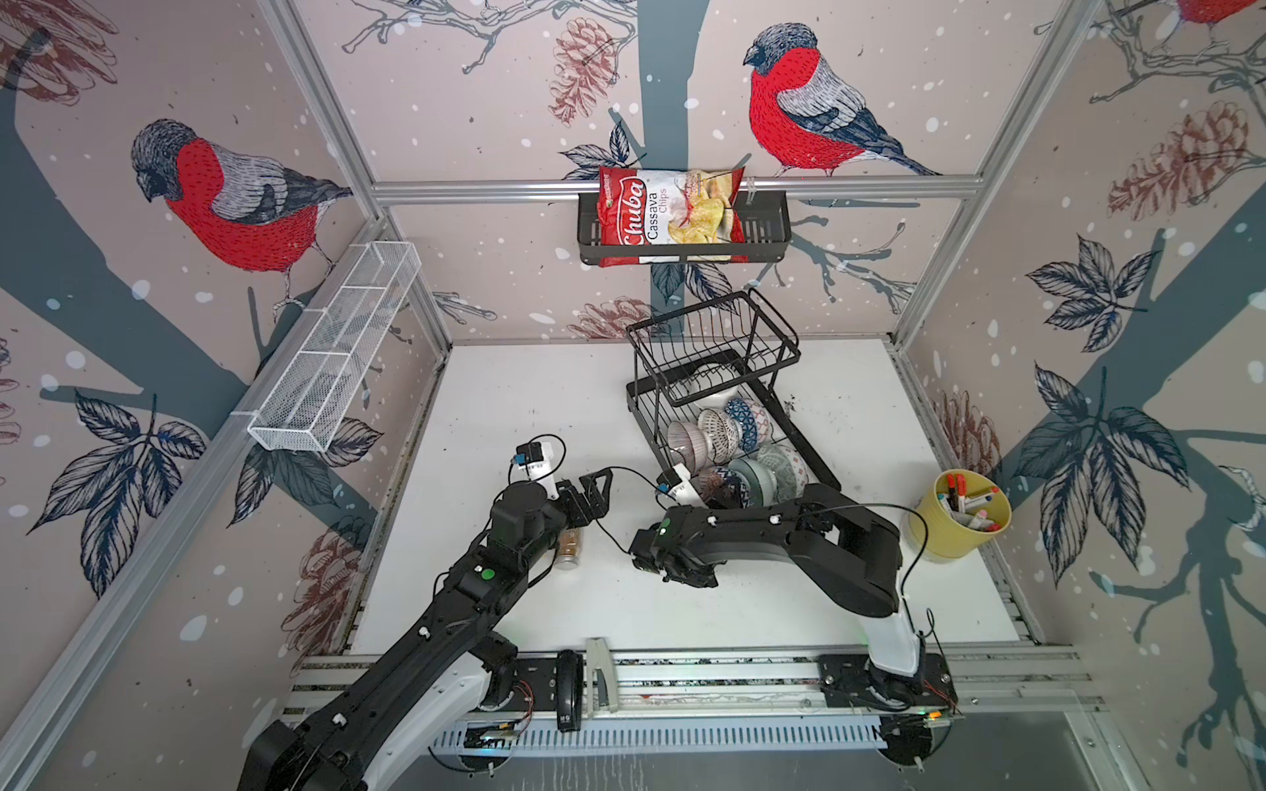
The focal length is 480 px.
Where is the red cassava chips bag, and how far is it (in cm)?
(637, 206), 88.8 cm
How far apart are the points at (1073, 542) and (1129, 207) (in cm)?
51.0
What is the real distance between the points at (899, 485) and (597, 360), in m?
0.75
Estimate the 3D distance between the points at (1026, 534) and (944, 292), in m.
0.55
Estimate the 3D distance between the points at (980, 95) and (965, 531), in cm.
74.9
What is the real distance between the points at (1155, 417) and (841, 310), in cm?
65.2
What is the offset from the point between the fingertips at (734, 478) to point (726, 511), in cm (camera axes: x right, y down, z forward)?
-3.0, 3.0, -9.9
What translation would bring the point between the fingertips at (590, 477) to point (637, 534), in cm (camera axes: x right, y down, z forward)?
8.1, 8.1, -4.8
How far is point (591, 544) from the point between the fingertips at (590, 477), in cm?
16.4
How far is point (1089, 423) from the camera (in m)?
0.73
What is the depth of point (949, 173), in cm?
94.8
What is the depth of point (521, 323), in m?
1.24
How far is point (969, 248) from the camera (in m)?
1.02
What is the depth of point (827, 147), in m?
0.91
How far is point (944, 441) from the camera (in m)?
1.09
